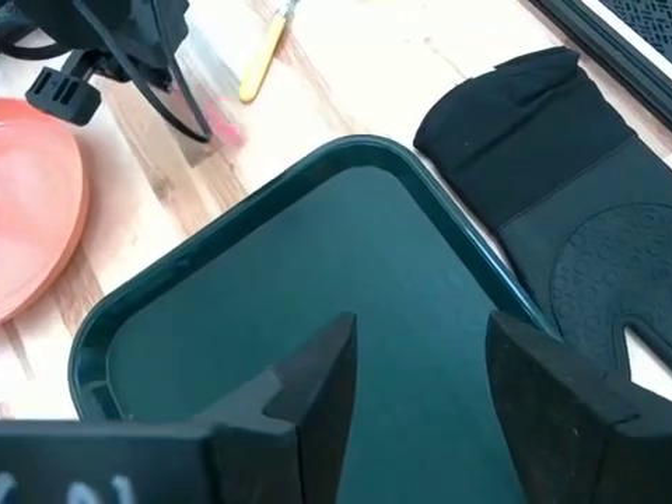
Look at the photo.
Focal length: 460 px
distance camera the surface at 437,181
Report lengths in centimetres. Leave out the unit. 39.0
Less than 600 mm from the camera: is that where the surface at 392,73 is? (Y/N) Y.
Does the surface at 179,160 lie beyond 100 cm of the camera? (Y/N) N.
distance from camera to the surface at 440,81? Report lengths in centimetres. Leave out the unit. 42.3
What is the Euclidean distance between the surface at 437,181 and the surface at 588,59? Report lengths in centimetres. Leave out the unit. 17.8
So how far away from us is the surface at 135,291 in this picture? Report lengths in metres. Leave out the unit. 0.416
